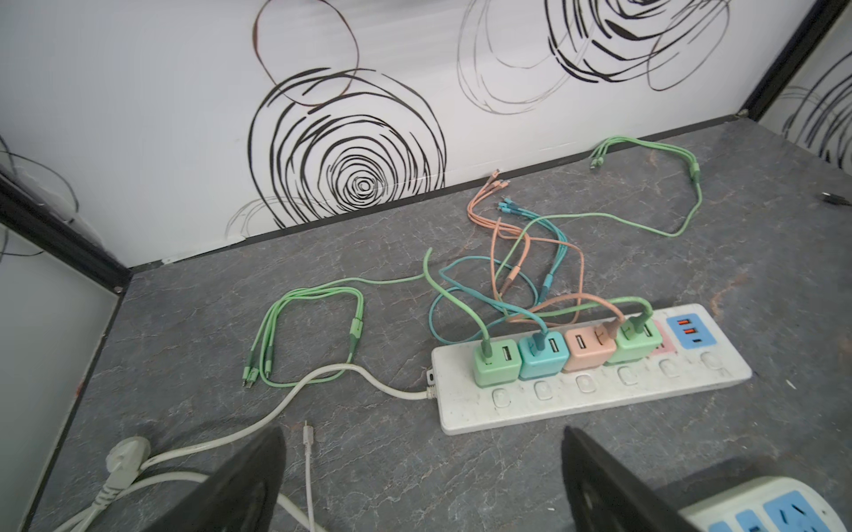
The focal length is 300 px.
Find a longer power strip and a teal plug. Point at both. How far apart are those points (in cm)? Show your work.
Longer power strip: pixel (679, 370), depth ~ 28.8 cm
Teal plug: pixel (546, 353), depth ~ 26.4 cm
Offset across the image ~ 14.1 cm
Depth offset = 28.8 - 26.4 = 2.4 cm
Distance = sqrt(offset across the image**2 + depth offset**2) = sqrt(14.1**2 + 2.4**2) = 14.3 cm
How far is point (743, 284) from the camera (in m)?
0.365
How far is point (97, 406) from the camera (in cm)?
35.4
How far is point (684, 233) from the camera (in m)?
0.417
